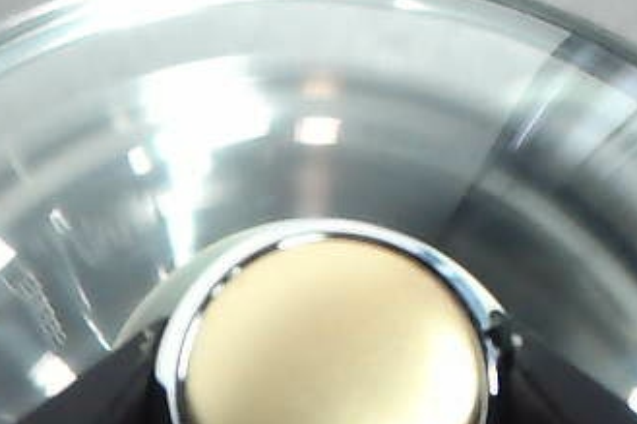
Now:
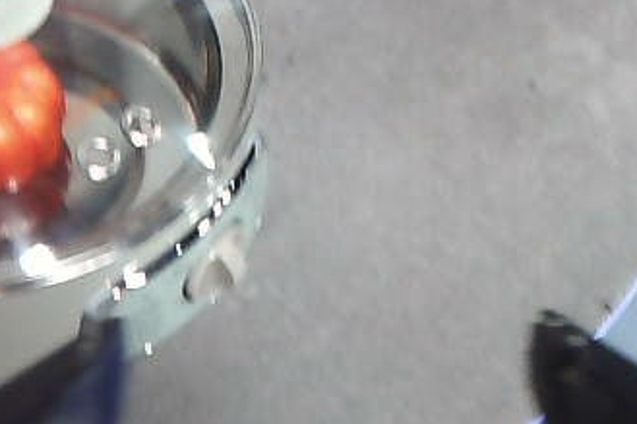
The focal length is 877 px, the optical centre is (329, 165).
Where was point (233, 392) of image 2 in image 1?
out of view
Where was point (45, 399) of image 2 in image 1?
on the gripper
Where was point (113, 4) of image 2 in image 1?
hidden
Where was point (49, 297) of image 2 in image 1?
out of view
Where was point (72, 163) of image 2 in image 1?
out of view
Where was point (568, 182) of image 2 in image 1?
out of view
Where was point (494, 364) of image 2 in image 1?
out of view
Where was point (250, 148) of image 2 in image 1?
out of view
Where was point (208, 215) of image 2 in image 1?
out of view
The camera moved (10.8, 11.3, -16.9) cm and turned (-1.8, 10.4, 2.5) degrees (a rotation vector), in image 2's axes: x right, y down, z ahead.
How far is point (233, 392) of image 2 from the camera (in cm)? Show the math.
In image 1: out of view, so can't triangulate
Depth ≈ 45.1 cm
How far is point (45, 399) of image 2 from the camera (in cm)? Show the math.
In image 1: it moves with the camera, so can't triangulate
Depth ≈ 10.2 cm
